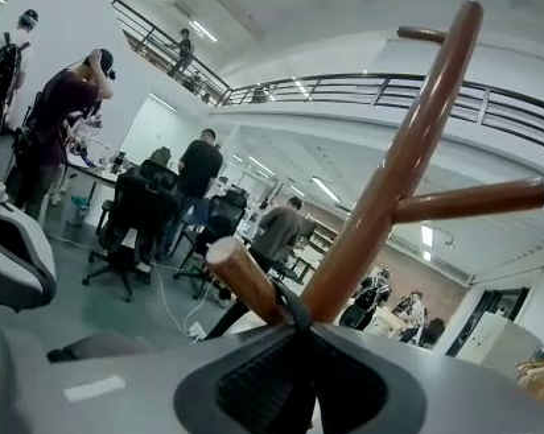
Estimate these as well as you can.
Can you see whether pixel <243, 107> or pixel <178, 276> is farther from the camera? Answer in JSON. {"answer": "pixel <243, 107>"}
Can you tell how far pixel <391, 115> is from the camera (feet)? Answer in JSON. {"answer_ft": 5.5}
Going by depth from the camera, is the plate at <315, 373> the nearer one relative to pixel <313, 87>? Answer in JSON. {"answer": null}
